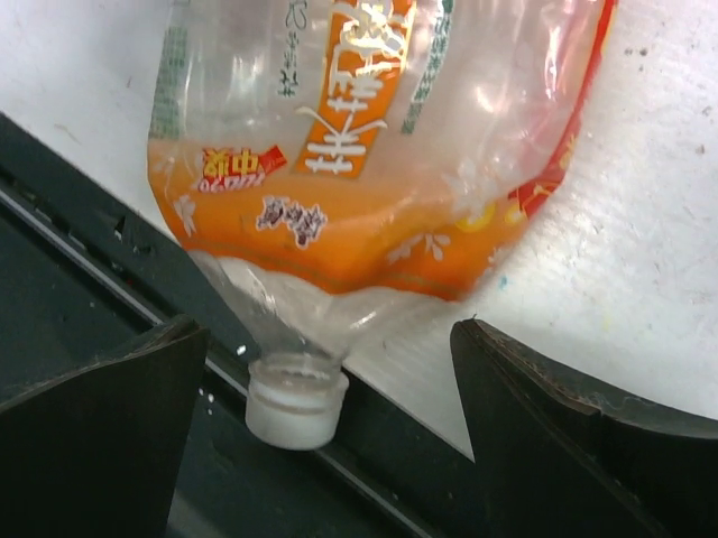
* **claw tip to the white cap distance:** 0.021 metres.
